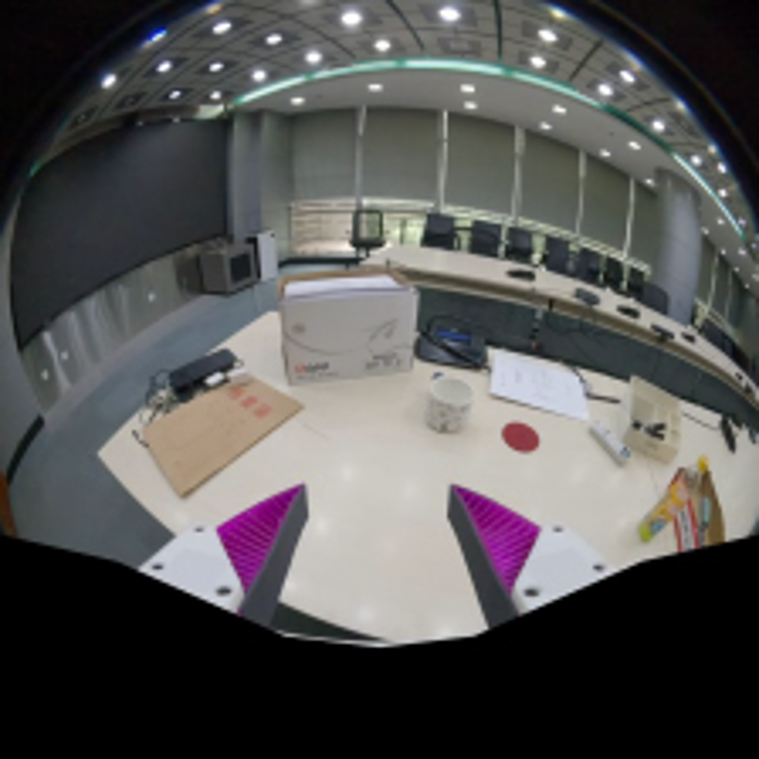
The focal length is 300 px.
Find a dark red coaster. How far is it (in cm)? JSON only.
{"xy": [523, 438], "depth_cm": 58.0}
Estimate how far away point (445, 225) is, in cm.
420.3
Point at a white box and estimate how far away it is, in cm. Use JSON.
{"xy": [337, 326], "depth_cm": 65.0}
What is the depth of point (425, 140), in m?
3.741
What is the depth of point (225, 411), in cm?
60.9
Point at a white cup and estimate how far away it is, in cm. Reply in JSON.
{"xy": [448, 404], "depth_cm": 55.4}
